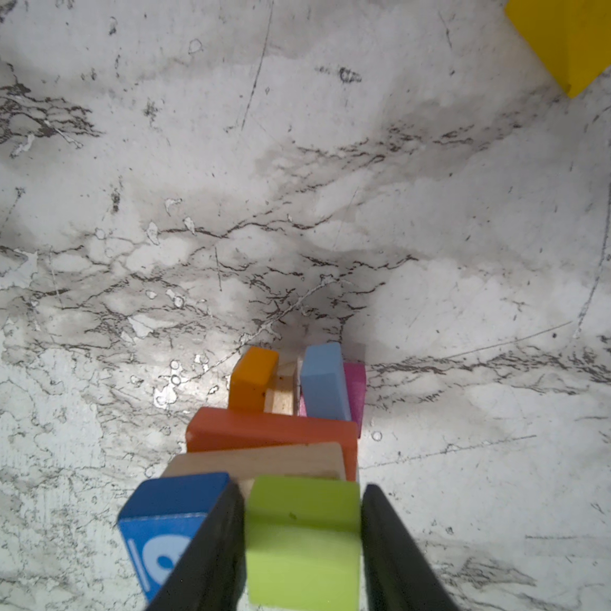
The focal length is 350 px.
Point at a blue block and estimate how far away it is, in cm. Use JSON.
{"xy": [323, 379], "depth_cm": 12.9}
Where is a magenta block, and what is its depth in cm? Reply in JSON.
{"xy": [355, 370], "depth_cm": 16.5}
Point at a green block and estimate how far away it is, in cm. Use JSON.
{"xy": [302, 515], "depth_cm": 8.8}
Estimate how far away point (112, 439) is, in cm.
20.1
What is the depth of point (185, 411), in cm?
19.0
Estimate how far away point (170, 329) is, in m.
0.179
